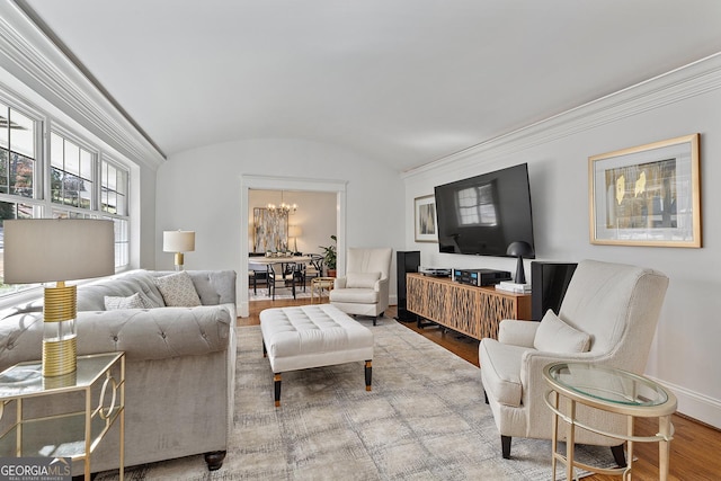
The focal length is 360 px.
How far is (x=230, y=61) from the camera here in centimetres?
269

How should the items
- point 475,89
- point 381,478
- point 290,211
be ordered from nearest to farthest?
point 381,478 < point 475,89 < point 290,211

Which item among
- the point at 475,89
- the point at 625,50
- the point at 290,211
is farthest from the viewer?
the point at 290,211

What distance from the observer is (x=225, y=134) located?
483cm

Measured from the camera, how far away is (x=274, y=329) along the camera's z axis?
2811 millimetres

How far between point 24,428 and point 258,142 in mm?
4512

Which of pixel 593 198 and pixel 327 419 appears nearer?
pixel 327 419

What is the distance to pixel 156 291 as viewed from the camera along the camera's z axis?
3.11m

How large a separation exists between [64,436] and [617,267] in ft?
9.40

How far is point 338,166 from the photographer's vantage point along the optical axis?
19.0 ft

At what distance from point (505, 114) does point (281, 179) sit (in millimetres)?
3319

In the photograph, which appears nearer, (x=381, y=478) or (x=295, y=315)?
(x=381, y=478)

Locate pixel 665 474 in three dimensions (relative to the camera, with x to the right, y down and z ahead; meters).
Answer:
(1.00, 0.77, 1.18)

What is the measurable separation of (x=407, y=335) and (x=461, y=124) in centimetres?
247

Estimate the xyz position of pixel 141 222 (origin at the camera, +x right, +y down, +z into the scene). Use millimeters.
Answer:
(-2667, -219, 4367)

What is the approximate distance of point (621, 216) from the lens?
9.29ft

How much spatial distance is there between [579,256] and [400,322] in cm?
246

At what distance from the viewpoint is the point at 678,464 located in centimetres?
188

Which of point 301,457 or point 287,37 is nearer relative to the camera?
point 301,457

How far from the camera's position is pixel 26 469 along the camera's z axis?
1284 millimetres

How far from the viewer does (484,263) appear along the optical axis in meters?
4.37

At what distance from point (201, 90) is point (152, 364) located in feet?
8.06

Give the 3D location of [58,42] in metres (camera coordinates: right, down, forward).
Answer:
(-1.77, -1.16, 2.10)
